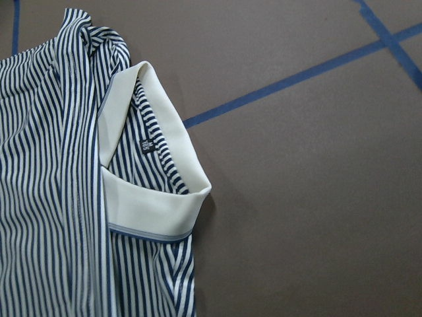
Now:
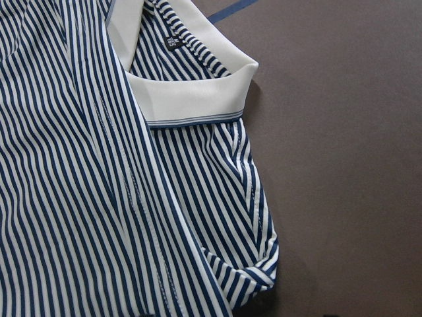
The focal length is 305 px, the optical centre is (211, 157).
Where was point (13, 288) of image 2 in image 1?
out of view
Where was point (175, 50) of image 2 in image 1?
[147, 154]
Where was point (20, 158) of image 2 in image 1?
[9, 234]
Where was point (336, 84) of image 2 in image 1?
[283, 215]
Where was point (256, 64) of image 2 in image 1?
[209, 188]
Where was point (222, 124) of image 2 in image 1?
[168, 245]
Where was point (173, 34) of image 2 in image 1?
[150, 136]
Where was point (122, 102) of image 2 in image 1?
[91, 203]
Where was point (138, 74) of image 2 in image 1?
[114, 170]
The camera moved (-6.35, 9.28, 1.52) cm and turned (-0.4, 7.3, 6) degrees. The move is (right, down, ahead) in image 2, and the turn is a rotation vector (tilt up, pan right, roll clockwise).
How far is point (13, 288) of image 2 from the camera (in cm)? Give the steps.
Same point in image 1: out of view, so can't triangulate
Estimated depth ≈ 21.0 cm
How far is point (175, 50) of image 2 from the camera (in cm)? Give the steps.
Same point in image 1: (147, 154)
Lens distortion: small
Without the rotation = (147, 154) rotated by (0.4, -7.3, -6) degrees = (105, 161)
Parallax in y = 161 − 50 = 111 px
Pixels from centre = 161 − 157 = 4 px
Depth = (focal length × move down − pixels from centre × move ahead) / parallax = (305 × 9.28 − 4 × 1.52) / 111 = (2830.4 − 6.08) / 111 = 2824.32 / 111 = 25.4 cm
